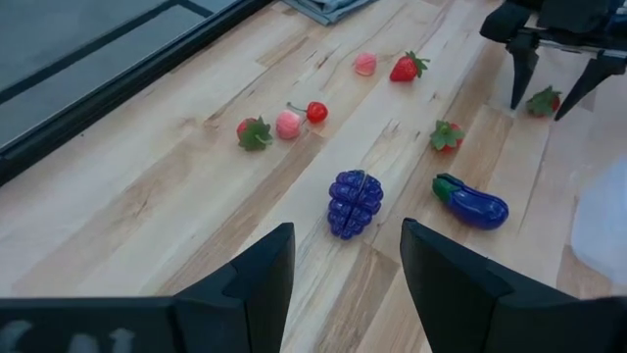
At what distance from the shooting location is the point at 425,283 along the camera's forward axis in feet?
0.281

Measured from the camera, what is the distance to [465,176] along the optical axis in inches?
13.87

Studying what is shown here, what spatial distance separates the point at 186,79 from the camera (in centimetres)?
40.0

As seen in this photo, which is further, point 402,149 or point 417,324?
point 402,149

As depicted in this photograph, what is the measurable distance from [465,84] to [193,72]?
0.366 meters

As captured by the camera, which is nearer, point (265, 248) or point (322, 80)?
point (265, 248)

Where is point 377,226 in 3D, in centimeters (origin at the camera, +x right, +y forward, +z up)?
(6.0, 31.2, -4.5)

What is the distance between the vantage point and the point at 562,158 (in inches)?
14.90

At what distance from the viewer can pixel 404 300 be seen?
10.86 inches

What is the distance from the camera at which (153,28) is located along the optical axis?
1.786m

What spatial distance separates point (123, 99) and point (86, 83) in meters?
1.504

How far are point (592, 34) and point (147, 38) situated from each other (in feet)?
6.428

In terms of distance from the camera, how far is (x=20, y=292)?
25.6cm

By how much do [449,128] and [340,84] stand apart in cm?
15.0

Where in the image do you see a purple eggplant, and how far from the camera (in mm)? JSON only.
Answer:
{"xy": [471, 204], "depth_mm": 303}

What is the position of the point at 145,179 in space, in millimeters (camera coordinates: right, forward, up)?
(-173, 319, 0)

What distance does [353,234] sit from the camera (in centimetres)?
28.8

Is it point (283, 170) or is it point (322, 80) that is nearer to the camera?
point (283, 170)
